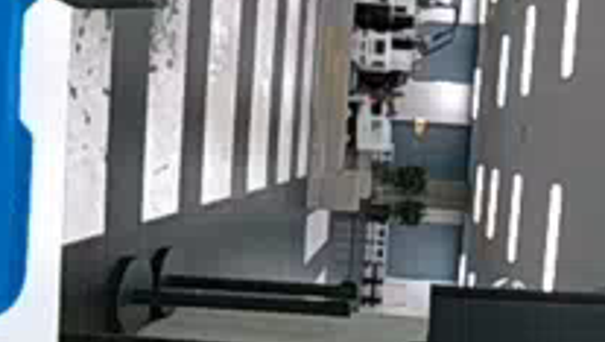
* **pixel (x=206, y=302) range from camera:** 8.4 ft
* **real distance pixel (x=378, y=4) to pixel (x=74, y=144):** 25.1 ft
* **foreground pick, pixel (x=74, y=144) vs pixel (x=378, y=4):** pixel (x=74, y=144)
